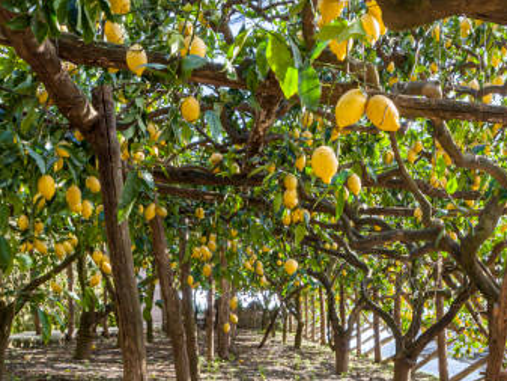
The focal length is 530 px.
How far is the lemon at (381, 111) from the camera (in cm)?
137.7
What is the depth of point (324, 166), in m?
1.62
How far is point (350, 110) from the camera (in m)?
1.35
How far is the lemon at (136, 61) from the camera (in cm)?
180.7
